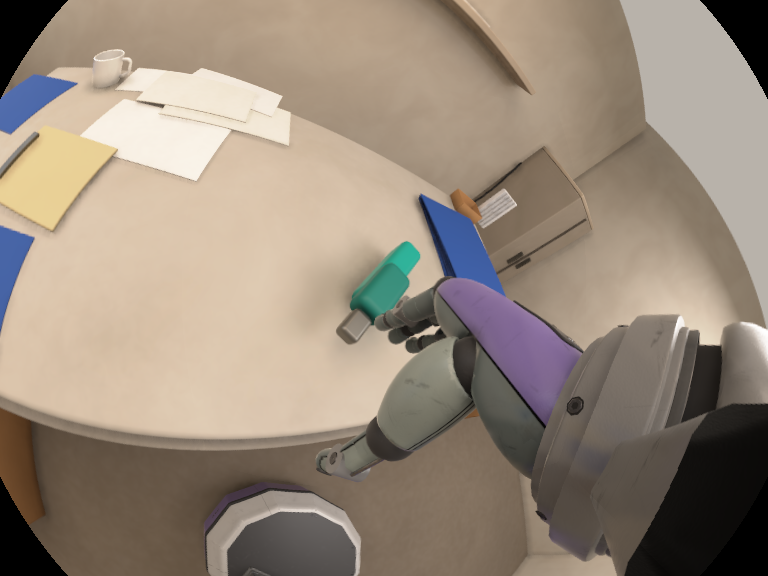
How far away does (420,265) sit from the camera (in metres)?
0.726

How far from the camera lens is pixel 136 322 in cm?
23.5

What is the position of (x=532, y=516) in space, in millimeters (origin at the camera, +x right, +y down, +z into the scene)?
(1431, 2201, 1482)

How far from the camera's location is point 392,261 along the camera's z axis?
0.503m

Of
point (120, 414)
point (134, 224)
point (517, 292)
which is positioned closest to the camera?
point (120, 414)

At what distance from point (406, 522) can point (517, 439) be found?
5.132 ft

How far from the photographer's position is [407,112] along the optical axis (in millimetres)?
1184

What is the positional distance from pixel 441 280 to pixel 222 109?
29.59 inches

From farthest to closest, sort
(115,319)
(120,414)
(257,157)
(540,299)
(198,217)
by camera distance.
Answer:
(540,299), (257,157), (198,217), (115,319), (120,414)

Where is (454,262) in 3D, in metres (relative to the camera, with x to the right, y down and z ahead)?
(0.225, -0.081, 0.799)

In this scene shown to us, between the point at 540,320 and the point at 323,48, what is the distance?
133.7 centimetres

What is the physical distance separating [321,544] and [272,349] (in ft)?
2.676

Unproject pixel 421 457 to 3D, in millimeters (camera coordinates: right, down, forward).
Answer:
(220, 994, 1276)

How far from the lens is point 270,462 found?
816 mm

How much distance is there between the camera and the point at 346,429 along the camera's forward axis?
41.5 centimetres

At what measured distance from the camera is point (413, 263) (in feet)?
1.757

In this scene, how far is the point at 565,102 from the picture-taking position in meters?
1.083

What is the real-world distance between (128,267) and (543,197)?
6.517 feet

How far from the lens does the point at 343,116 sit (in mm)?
1150

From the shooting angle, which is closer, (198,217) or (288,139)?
(198,217)

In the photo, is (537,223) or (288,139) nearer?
(288,139)

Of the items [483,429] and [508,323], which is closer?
[508,323]

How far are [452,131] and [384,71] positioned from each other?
1.883 feet
